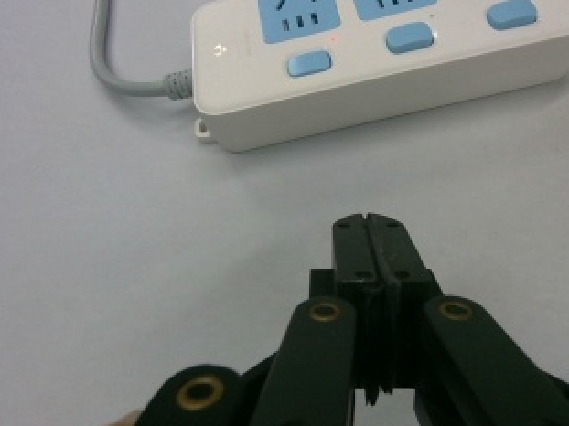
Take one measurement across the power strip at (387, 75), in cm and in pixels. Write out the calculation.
Real span ≈ 15.9 cm
Edges: (194, 75), (560, 75)
Apparent span = 560 - 194 = 366 px
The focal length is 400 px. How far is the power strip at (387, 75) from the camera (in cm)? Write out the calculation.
Distance from the camera = focal length · real span / apparent span = 400 · 15.9 / 366 = 17.4 cm
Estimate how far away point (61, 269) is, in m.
0.171
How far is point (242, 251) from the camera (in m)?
0.164
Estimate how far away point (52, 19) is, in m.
0.245
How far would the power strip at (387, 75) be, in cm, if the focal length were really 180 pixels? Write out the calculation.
Distance from the camera = focal length · real span / apparent span = 180 · 15.9 / 366 = 7.8 cm
